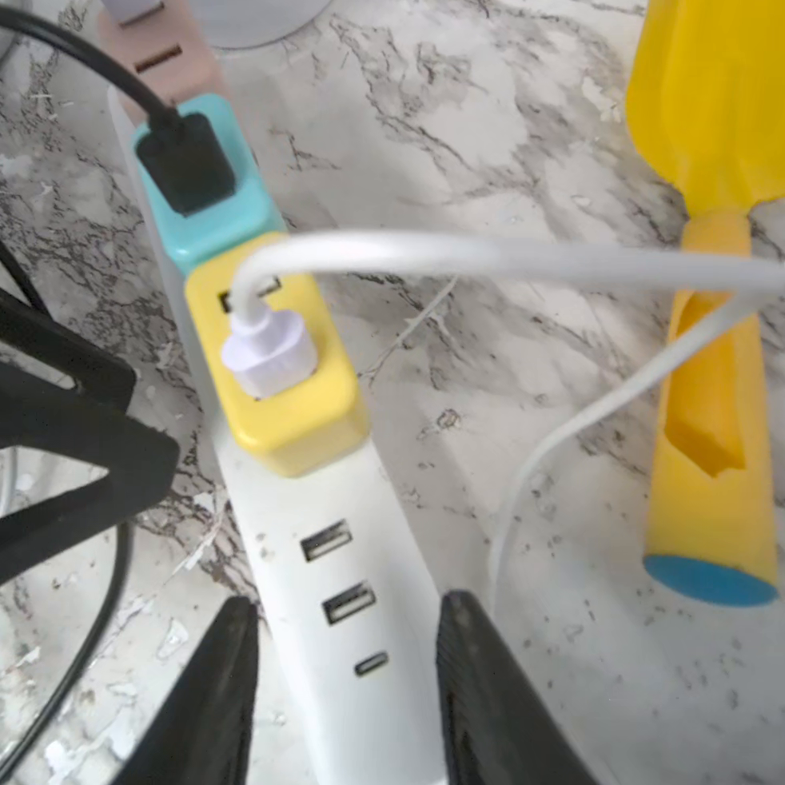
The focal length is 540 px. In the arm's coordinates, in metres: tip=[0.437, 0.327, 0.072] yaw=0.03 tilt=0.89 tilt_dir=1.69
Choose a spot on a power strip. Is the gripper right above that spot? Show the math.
Power strip: pixel (384, 536)
Spot straight below the gripper: (353, 617)
Offset right in the picture ≈ 0.008 m
Offset up in the picture ≈ 0.017 m
Picture right, in the arm's axes = (cos(yaw), sin(yaw)) = (cos(0.03), sin(0.03)) = (1.000, 0.030)
Picture up, in the arm's axes = (-sin(yaw), cos(yaw)) = (-0.030, 1.000)
Move = offset right × picture right + offset up × picture up = 0.008 × (1.000, 0.030) + 0.017 × (-0.030, 1.000) = (0.007, 0.017) m
Goal = tip + move = (0.437, 0.327) + (0.007, 0.017) = (0.444, 0.344) m
Length of the move = √(0.007² + 0.017²) = 0.018 m
Lined up (within 0.02 m)? 0.018 < 0.02, so yes
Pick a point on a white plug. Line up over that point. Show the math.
White plug: pixel (268, 352)
Spot straight below the gripper: (353, 617)
Offset right in the picture ≈ -0.008 m
Offset up in the picture ≈ 0.037 m
Picture right, in the arm's axes = (cos(yaw), sin(yaw)) = (cos(0.03), sin(0.03)) = (1.000, 0.030)
Picture up, in the arm's axes = (-sin(yaw), cos(yaw)) = (-0.030, 1.000)
Move = offset right × picture right + offset up × picture up = -0.008 × (1.000, 0.030) + 0.037 × (-0.030, 1.000) = (-0.009, 0.037) m
Goal = tip + move = (0.437, 0.327) + (-0.009, 0.037) = (0.428, 0.364) m
Length of the move = √((-0.009)² + 0.037²) = 0.038 m
Lined up before moving (within 0.02 m)? 0.038 ≥ 0.02, so no
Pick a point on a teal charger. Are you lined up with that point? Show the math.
Teal charger: pixel (177, 237)
Spot straight below the gripper: (353, 617)
Offset right in the picture ≈ -0.034 m
Offset up in the picture ≈ 0.069 m
Picture right, in the arm's axes = (cos(yaw), sin(yaw)) = (cos(0.03), sin(0.03)) = (1.000, 0.030)
Picture up, in the arm's axes = (-sin(yaw), cos(yaw)) = (-0.030, 1.000)
Move = offset right × picture right + offset up × picture up = -0.034 × (1.000, 0.030) + 0.069 × (-0.030, 1.000) = (-0.036, 0.068) m
Goal = tip + move = (0.437, 0.327) + (-0.036, 0.068) = (0.401, 0.395) m
Length of the move = √((-0.036)² + 0.068²) = 0.077 m
Lined up (within 0.02 m)? 0.077 ≥ 0.02, so no
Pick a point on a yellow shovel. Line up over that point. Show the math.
Yellow shovel: pixel (741, 96)
Spot straight below the gripper: (353, 617)
Offset right in the picture ≈ 0.133 m
Offset up in the picture ≈ 0.149 m
Picture right, in the arm's axes = (cos(yaw), sin(yaw)) = (cos(0.03), sin(0.03)) = (1.000, 0.030)
Picture up, in the arm's axes = (-sin(yaw), cos(yaw)) = (-0.030, 1.000)
Move = offset right × picture right + offset up × picture up = 0.133 × (1.000, 0.030) + 0.149 × (-0.030, 1.000) = (0.129, 0.153) m
Goal = tip + move = (0.437, 0.327) + (0.129, 0.153) = (0.566, 0.480) m
Length of the move = √(0.129² + 0.153²) = 0.200 m
Lined up before moving (within 0.02 m)? 0.200 ≥ 0.02, so no
